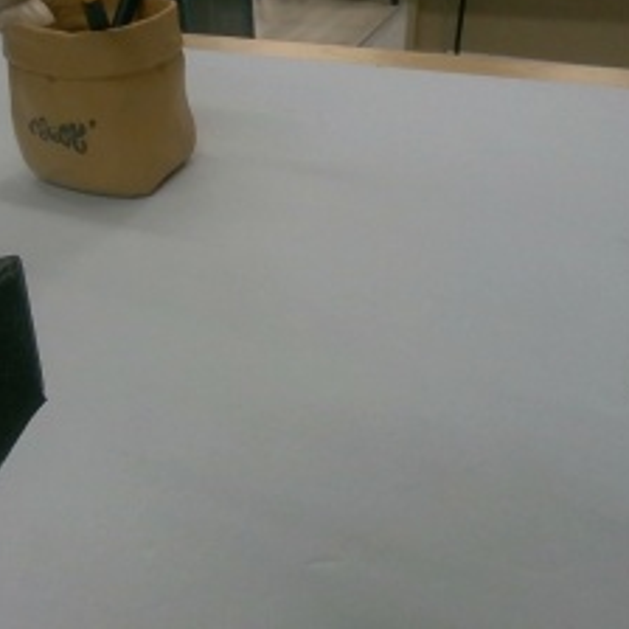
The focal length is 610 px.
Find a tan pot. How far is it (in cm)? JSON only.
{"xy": [96, 82], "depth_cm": 25.4}
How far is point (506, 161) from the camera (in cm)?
30.4
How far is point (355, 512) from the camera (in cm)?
15.6
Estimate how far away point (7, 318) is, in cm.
8.1
